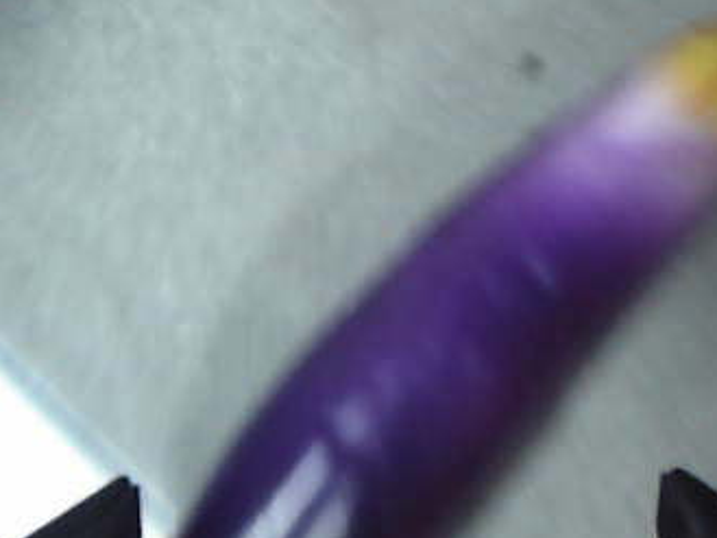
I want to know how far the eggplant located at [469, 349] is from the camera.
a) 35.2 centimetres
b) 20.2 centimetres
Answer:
b)
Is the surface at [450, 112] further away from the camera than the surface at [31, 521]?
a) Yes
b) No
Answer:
b)
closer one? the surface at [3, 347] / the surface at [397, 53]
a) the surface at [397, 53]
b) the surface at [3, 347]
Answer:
a)
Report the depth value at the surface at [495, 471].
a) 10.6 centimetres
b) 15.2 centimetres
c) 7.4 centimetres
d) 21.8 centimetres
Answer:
d)
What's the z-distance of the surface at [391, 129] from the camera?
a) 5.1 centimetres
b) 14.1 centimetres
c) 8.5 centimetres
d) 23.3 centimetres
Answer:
d)
